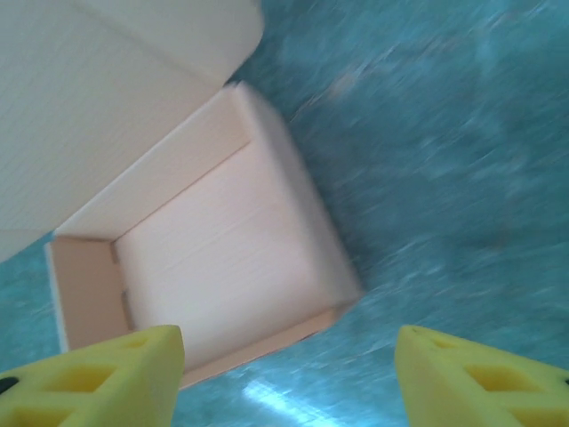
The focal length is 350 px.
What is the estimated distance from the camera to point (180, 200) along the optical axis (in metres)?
0.210

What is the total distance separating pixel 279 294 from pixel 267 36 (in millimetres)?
143

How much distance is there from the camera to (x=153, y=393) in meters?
0.076

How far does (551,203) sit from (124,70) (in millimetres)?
163

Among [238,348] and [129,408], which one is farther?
[238,348]

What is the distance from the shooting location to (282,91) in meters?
0.189

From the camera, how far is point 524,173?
133mm

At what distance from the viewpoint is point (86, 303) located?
0.674 ft

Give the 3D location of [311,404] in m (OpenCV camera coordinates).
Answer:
(0.011, 0.091, 0.163)

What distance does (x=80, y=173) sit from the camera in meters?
0.161

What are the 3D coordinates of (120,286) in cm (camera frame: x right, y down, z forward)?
(-11.0, 5.0, 22.7)

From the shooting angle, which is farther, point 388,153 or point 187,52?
point 388,153

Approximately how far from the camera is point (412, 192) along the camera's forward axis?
0.152 metres

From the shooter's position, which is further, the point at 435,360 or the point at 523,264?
the point at 523,264

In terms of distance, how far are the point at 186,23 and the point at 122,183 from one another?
0.320 feet

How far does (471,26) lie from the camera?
14.7 centimetres

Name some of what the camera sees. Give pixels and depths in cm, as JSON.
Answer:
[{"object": "paper box", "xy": [223, 258], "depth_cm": 19.4}]

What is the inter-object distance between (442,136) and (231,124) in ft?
0.320
